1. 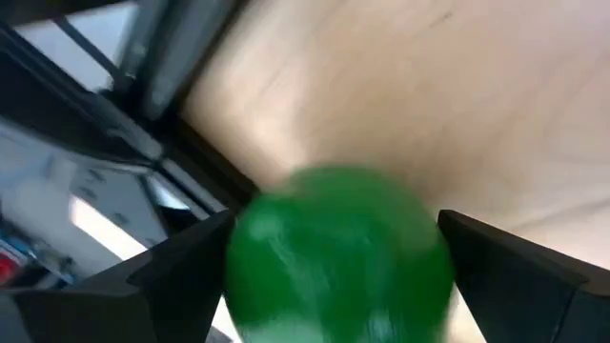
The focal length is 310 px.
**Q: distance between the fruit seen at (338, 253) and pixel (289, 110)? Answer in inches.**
approximately 2.1 inches

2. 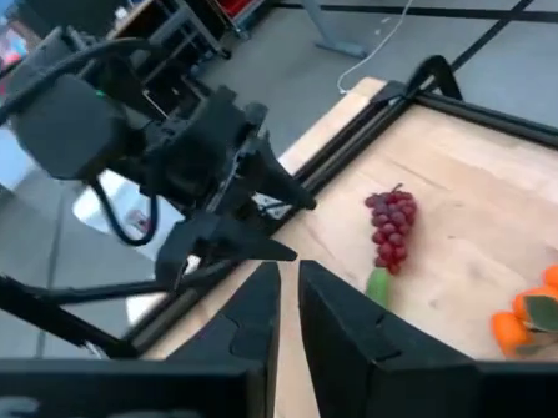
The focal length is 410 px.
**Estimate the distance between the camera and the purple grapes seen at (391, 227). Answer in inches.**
approximately 21.9 inches

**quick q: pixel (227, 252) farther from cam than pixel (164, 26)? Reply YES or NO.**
NO

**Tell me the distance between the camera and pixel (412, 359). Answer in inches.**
approximately 2.3 inches

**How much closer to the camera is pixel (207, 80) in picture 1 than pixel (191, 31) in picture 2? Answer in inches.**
154.4 inches

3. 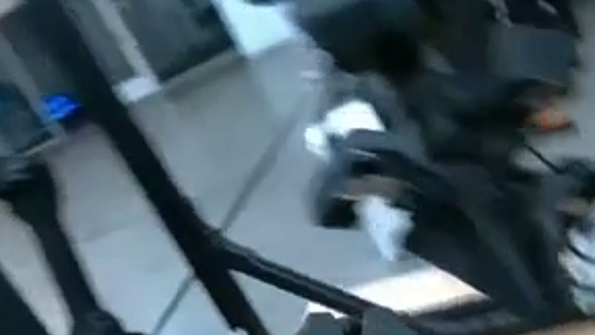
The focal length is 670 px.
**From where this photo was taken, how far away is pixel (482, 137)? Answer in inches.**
approximately 14.0 inches

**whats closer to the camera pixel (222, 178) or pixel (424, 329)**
pixel (424, 329)

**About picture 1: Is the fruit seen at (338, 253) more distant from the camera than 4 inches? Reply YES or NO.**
NO

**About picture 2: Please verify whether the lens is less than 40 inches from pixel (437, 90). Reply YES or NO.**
YES

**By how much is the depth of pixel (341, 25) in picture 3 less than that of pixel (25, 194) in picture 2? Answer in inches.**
191.8 inches

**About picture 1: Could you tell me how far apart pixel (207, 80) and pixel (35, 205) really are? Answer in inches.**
approximately 117.7 inches

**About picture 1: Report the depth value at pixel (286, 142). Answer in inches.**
approximately 4.4 inches

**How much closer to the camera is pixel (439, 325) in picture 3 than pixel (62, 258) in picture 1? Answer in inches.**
80.8 inches

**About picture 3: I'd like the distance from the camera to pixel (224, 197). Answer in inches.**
approximately 163.3 inches

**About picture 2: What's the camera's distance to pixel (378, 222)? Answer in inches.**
approximately 22.7 inches

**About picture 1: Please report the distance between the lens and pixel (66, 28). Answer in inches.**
approximately 4.6 inches

